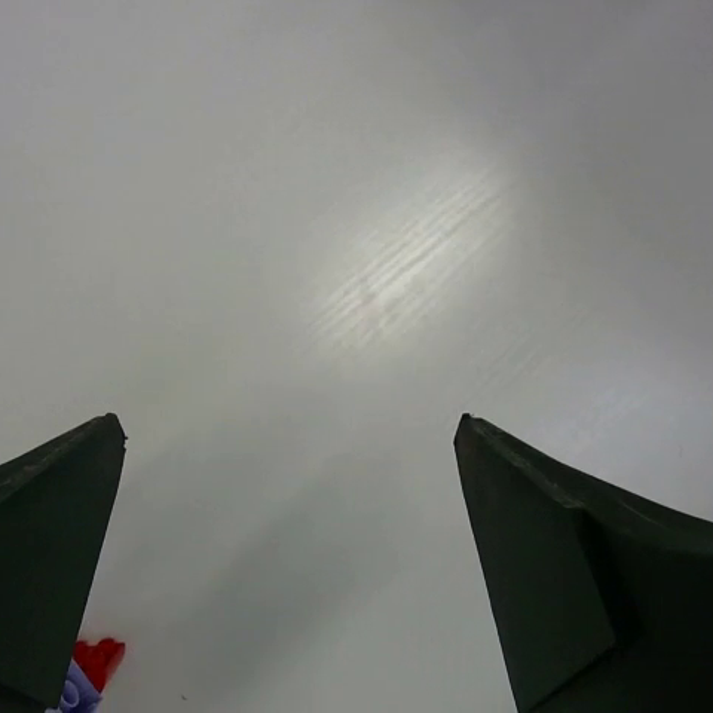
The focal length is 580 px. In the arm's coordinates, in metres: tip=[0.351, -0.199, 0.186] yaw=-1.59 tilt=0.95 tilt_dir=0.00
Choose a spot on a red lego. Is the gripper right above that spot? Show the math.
Red lego: at (101, 660)
Where the gripper would land: (308, 414)
Gap right in the image ≈ -0.109 m
Gap up in the image ≈ -0.126 m
Image right, in the arm's axes = (cos(yaw), sin(yaw)) = (cos(-1.59), sin(-1.59)) = (-0.019, -1.000)
Image up, in the arm's axes = (-sin(yaw), cos(yaw)) = (1.000, -0.019)
Move = gap right × image right + gap up × image up = -0.109 × (-0.019, -1.000) + (-0.126) × (1.000, -0.019) = (-0.124, 0.111) m
Target = tip + move = (0.351, -0.199) + (-0.124, 0.111) = (0.227, -0.088) m
Length of the move = √((-0.124)² + 0.111²) = 0.166 m
Lined up (within 0.02 m)? 0.166 ≥ 0.02, so no
